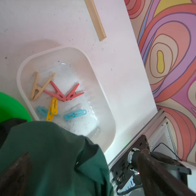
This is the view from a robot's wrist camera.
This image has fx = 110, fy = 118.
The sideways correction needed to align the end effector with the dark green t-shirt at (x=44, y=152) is 4.0 cm to the left.
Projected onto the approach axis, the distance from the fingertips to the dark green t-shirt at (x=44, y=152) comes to 1.4 cm.
